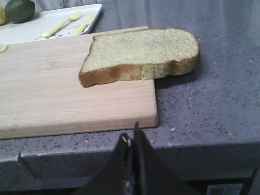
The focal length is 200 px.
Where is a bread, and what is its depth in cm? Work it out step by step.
Position in the image: (140, 52)
Endpoints: (84, 62), (199, 48)
Span in the image = √((199 − 84)² + (62 − 48)²) = 116 px
Real span ≈ 13.9 cm
Depth = focal length × real span / span in the image = 200 × 13.9 / 116 = 24.0 cm
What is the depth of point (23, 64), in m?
0.307
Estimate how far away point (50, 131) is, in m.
0.193
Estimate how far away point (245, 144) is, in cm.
15.9
